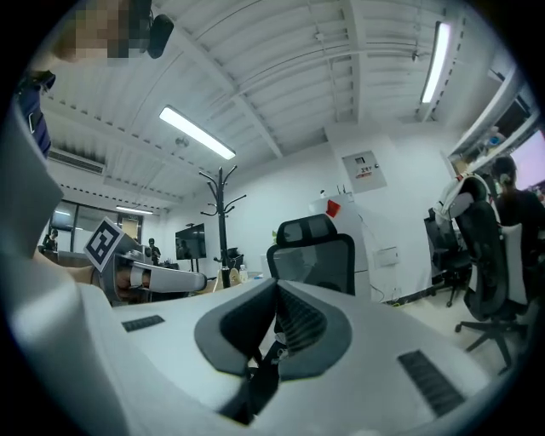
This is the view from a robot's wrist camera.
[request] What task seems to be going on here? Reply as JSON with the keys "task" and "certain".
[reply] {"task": "unclear; a gripper is held over a pale surface in an office, with no object clearly grasped", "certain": false}
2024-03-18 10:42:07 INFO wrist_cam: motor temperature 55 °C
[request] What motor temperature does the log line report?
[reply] 55 °C
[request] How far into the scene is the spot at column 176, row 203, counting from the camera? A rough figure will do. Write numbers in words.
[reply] eleven feet
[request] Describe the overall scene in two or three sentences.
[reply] This is a wide fisheye view of an office-like room with white walls, a white ceiling with exposed beams, and long ceiling lights. A pale surface with the dark gripper jaws over it fills the foreground, with a black mesh office chair and a dark coat stand behind it. People are partly visible at the edges, including someone seated on the right and a person with a blurred face at the upper left.
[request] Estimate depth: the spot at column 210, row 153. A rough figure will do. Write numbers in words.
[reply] seven feet
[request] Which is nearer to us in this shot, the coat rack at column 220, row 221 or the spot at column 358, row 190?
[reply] the coat rack at column 220, row 221
